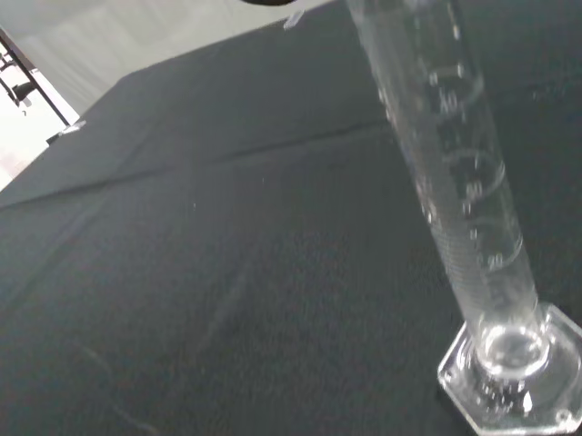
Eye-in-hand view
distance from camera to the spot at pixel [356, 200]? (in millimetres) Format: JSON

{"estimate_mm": 367}

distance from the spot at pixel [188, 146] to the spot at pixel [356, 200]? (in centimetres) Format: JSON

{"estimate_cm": 25.5}

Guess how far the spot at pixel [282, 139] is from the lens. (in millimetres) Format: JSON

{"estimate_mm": 484}

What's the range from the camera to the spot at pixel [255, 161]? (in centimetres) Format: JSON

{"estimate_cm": 47.5}

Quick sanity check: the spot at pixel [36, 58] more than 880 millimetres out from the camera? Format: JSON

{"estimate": true}

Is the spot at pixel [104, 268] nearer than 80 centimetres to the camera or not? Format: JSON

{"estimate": true}

